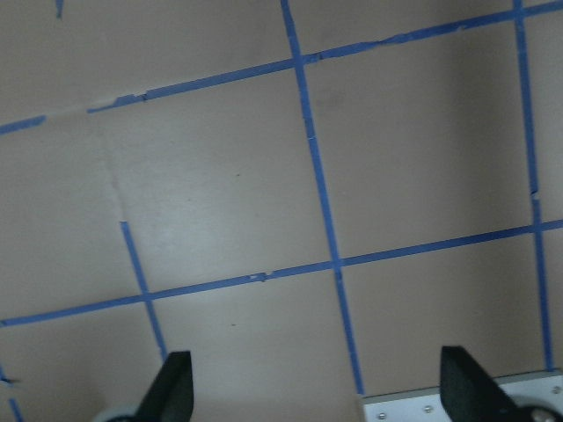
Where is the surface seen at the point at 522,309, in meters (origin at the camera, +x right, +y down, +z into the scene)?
(0.296, 0.122, 0.505)

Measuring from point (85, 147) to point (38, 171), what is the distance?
0.07 m

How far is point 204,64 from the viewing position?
18.10 inches

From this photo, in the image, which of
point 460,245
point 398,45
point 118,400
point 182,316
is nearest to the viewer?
point 398,45

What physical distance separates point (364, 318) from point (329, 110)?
0.26m

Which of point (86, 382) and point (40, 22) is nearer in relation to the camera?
point (40, 22)

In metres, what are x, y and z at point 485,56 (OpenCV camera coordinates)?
(0.219, -0.168, 0.442)

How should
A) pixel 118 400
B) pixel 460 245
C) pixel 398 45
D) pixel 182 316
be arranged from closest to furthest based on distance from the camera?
1. pixel 398 45
2. pixel 460 245
3. pixel 182 316
4. pixel 118 400

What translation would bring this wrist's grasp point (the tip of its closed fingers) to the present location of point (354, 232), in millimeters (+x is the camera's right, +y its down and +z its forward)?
(75, -32, 335)

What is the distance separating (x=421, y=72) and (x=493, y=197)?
16.7 centimetres

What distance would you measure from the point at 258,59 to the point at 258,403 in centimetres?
44.4

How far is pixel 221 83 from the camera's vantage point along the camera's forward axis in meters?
0.46

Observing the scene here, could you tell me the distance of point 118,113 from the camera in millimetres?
477

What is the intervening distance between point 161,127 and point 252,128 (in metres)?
0.11

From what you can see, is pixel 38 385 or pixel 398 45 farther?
pixel 38 385

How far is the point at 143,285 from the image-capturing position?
1.722 ft

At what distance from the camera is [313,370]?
1.773 feet

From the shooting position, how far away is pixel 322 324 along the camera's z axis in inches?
20.66

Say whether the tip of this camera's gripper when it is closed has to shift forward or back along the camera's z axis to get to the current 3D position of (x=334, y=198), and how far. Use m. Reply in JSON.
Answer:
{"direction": "forward", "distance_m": 0.326}

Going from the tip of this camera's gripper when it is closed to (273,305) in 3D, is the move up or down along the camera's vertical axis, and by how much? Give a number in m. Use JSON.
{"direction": "down", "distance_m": 0.063}

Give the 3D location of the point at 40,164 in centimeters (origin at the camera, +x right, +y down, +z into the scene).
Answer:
(-29.5, -5.6, 49.6)

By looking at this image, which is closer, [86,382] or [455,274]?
[455,274]

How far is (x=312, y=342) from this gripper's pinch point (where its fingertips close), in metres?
0.39

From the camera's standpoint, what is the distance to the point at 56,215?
0.51 metres

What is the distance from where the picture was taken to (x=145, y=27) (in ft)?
1.49

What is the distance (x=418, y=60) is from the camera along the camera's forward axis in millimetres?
447

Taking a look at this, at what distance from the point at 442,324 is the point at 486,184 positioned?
0.18 m
